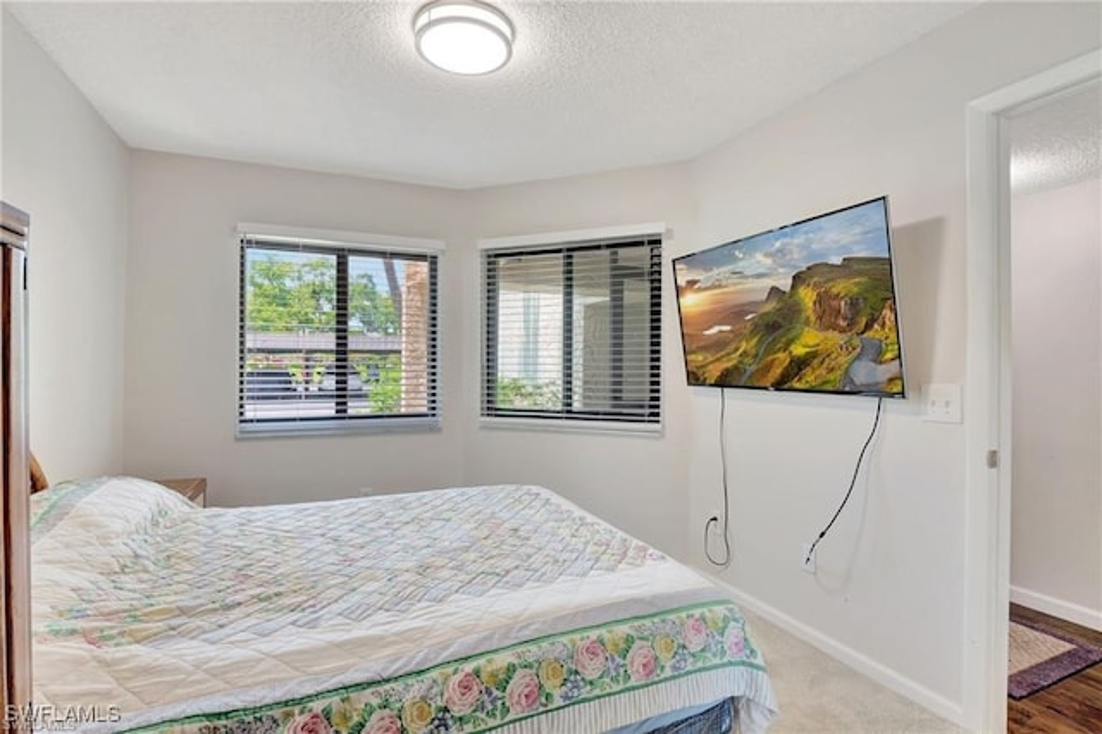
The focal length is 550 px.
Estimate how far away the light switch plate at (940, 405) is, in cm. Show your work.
Endpoints: (942, 383), (942, 422)
Physical size ≈ 14.4 cm
Apparent size = 422 - 383 = 39 px
Distance = focal length × physical size / apparent size = 550 × 14.4 / 39 = 203.1 cm
